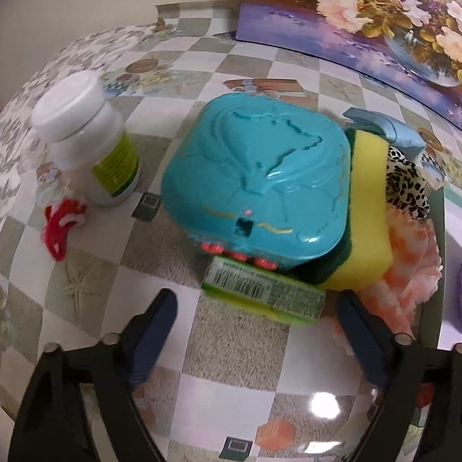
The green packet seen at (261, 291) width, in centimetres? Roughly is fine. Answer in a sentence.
The width across the green packet seen at (261, 291) works out to 2 cm.
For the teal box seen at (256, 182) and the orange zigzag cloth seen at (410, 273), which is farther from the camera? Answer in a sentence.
Measured from the camera, the farther of the teal box seen at (256, 182) and the orange zigzag cloth seen at (410, 273) is the orange zigzag cloth.
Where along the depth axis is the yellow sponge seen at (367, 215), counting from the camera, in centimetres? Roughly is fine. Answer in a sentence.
Relative to the camera, the yellow sponge seen at (367, 215) sits at a depth of 11 cm.
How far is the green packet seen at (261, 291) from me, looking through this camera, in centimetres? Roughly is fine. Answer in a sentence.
Looking through the camera, the green packet seen at (261, 291) is about 11 cm away.
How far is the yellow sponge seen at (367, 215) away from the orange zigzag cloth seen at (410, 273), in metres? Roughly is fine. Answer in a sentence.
From the yellow sponge seen at (367, 215) to the orange zigzag cloth seen at (410, 273) it is 0.05 m.
